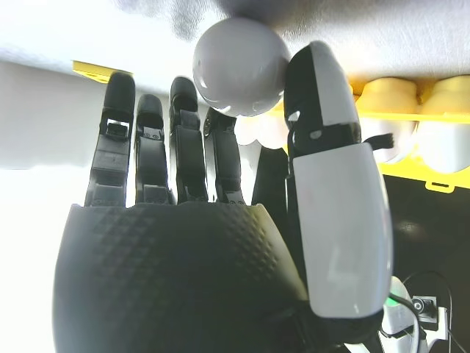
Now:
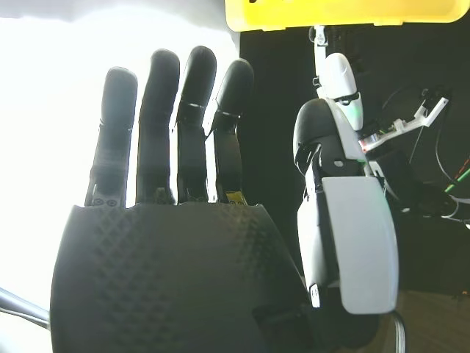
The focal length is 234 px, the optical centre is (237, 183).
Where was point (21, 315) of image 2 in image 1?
out of view
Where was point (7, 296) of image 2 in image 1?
out of view
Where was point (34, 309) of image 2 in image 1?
out of view
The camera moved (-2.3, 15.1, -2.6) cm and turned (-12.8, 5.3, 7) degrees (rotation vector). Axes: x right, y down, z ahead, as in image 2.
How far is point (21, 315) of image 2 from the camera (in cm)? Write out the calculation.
Match in image 1: out of view, so can't triangulate
Depth: about 28.3 cm
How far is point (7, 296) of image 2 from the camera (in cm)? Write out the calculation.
Match in image 1: out of view, so can't triangulate
Depth: about 28.9 cm
